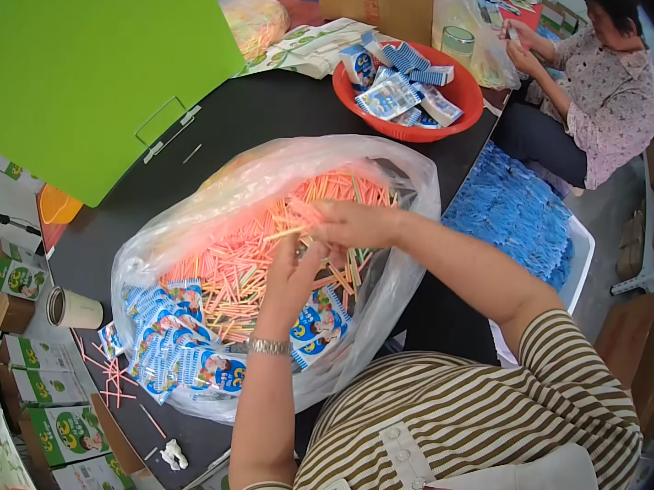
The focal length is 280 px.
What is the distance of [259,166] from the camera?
39.4cm

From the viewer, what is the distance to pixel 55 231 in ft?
1.89

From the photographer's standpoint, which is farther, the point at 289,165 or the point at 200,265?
the point at 200,265

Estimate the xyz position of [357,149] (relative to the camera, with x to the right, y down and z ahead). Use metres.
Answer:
(0.044, -0.128, 0.365)

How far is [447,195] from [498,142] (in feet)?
1.34

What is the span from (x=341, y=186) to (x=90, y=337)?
0.65 metres

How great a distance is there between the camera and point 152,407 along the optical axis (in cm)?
39.5

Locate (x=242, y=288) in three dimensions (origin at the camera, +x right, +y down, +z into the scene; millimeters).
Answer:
(-142, 74, 455)

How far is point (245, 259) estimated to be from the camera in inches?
17.89

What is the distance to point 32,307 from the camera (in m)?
1.17

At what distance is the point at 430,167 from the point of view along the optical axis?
34.5 centimetres

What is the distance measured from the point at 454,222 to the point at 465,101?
279mm

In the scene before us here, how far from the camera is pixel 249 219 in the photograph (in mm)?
461

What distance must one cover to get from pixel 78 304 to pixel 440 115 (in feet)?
2.65

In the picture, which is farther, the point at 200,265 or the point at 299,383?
the point at 200,265

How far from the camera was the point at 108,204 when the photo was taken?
0.58 metres

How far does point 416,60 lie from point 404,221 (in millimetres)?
364

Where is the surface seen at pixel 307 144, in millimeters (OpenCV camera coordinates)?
(-25, -141, 378)

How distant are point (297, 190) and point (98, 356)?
0.57 meters

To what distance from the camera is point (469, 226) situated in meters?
0.62
